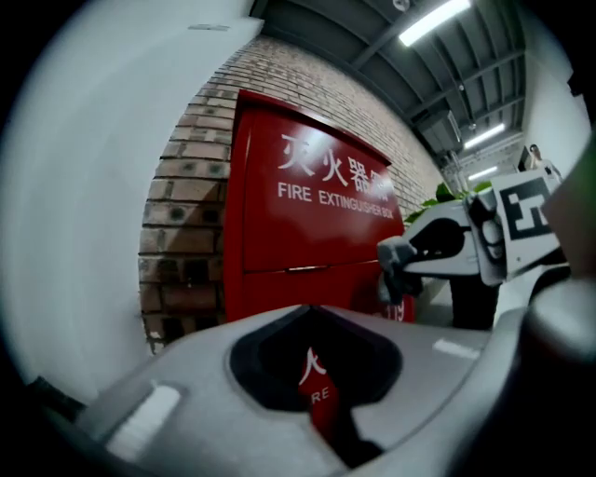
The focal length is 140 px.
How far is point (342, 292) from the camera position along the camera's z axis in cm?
15.9

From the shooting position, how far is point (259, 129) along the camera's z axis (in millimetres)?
150

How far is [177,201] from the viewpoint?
0.25 m

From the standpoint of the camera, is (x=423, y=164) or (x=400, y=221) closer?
(x=400, y=221)

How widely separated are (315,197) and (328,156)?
0.08 metres

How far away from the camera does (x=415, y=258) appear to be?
145 millimetres

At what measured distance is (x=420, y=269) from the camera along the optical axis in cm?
13.2

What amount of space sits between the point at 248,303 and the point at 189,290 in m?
0.23

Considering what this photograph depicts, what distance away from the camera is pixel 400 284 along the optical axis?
0.15 m

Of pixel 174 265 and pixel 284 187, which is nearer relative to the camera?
pixel 284 187

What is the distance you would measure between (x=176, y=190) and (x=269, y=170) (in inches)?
10.83

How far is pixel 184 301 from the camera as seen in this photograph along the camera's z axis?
222 millimetres

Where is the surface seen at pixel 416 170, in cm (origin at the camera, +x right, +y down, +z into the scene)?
(117.1, -69.0, 113.7)

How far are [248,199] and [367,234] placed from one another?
169 millimetres

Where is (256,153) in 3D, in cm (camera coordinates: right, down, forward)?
(-5.3, -9.5, 14.1)

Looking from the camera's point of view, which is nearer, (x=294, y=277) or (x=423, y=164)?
(x=294, y=277)

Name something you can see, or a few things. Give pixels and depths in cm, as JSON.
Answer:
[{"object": "brick wall", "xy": [186, 187], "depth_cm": 26.1}]

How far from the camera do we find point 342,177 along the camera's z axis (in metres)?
0.20
